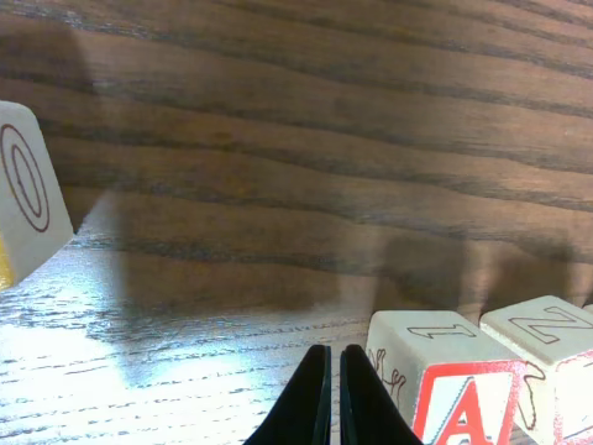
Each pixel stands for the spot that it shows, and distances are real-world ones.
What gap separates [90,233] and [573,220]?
143 millimetres

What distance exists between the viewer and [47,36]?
3.35 inches

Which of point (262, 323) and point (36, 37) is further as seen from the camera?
point (262, 323)

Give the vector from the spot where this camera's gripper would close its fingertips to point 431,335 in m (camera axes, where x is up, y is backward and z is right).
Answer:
(0.005, -0.005, 0.027)

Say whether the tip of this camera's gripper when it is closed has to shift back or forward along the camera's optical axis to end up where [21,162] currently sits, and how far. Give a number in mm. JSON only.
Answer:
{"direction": "back", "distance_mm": 18}

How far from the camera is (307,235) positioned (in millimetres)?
106

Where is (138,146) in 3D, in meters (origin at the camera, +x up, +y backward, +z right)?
(0.017, -0.093, -0.035)

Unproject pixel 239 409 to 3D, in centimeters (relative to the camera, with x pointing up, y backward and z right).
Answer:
(-5.2, -11.2, -1.6)

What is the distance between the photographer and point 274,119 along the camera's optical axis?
9.8 centimetres

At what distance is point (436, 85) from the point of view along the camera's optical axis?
4.15 inches

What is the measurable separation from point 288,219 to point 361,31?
50 mm

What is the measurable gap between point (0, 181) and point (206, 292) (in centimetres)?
4.9

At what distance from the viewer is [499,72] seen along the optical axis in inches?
4.28

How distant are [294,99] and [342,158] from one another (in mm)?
19

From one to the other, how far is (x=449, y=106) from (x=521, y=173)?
3.4 cm

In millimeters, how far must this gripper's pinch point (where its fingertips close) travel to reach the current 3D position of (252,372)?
26

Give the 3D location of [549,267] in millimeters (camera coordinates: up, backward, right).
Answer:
(-15, -127, 85)

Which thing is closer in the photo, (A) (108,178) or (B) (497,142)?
(A) (108,178)

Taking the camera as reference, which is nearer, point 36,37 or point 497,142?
point 36,37

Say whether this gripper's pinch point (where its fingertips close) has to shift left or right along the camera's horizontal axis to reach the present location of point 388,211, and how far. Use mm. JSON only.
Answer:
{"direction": "right", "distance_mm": 18}

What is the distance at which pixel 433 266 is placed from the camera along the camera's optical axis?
0.117 metres

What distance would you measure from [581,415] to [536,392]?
0.049ft

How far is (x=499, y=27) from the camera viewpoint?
0.106 metres

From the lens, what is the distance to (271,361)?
111 mm

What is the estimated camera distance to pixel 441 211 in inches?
4.47
